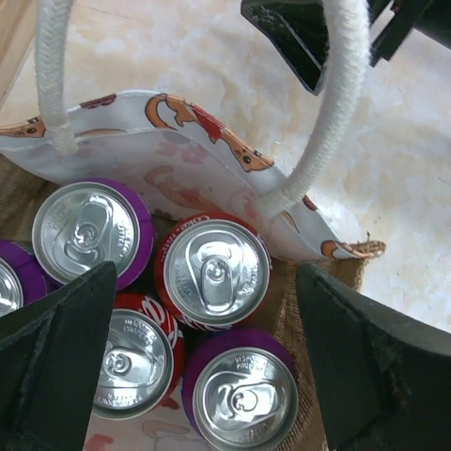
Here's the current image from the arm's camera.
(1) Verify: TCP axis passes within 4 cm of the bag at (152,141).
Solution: yes
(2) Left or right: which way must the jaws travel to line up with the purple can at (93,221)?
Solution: left
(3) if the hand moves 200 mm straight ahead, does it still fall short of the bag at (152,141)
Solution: no
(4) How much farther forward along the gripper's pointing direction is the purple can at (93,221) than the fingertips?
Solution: 41 mm
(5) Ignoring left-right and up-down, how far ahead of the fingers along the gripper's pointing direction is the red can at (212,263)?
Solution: 25 mm
